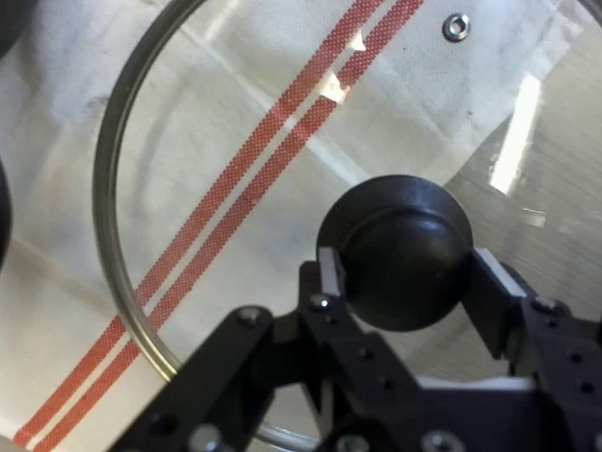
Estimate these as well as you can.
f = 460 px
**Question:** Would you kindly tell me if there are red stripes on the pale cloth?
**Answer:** Yes, the pale cloth has red stripes running across it.

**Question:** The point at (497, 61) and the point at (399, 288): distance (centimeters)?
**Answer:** around 13.6 cm

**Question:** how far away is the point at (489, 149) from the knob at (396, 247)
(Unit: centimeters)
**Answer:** around 11.3 cm

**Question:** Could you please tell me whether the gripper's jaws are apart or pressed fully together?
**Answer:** Apart

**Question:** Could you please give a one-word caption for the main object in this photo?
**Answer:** Lid

